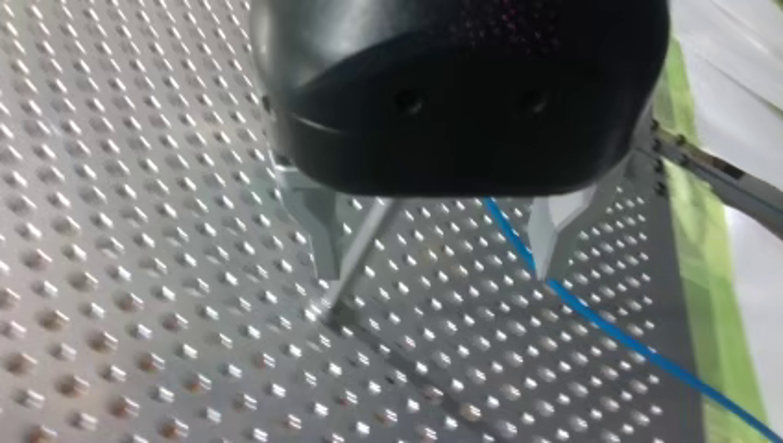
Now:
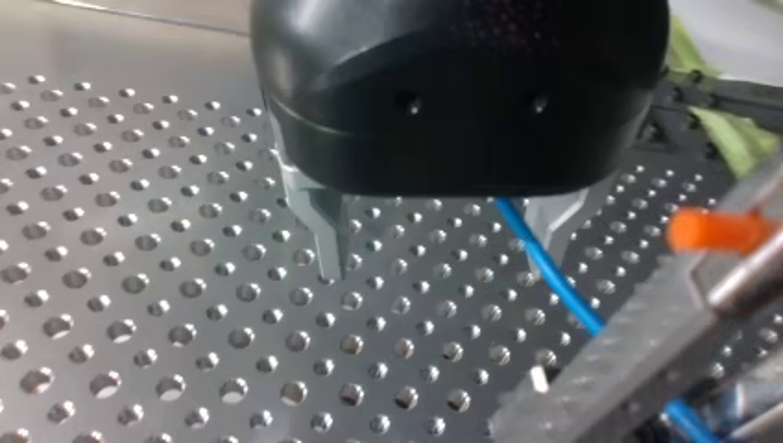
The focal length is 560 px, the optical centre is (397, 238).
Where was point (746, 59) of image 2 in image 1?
[734, 146]
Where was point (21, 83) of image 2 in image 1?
out of view
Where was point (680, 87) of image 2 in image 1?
[660, 140]
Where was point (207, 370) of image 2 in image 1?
[251, 159]
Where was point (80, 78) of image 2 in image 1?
out of view
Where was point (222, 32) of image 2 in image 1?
out of view
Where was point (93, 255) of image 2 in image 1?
[208, 77]
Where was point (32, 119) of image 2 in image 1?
out of view
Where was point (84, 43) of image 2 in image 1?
out of view
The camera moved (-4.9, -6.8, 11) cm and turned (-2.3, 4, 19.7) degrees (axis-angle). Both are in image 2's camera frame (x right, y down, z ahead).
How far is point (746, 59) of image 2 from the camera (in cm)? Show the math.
In image 1: (734, 146)
Lens distortion: small
With the camera's turn undone = (734, 146) rotated by (2.3, -4, -19.7) degrees = (634, 27)
Disparity in x = 634 − 746 = -112 px
Pixels from centre = 634 − 397 = 237 px
Depth = (focal length × move right − pixels from centre × move ahead) / disparity = (560 × (-4.9) − 237 × 11) / (-112) = (-2744 − 2607) / (-112) = -5351 / (-112) = 47.8 cm
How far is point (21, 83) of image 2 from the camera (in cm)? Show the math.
In image 1: out of view, so can't triangulate
Estimated depth ≈ 26.1 cm
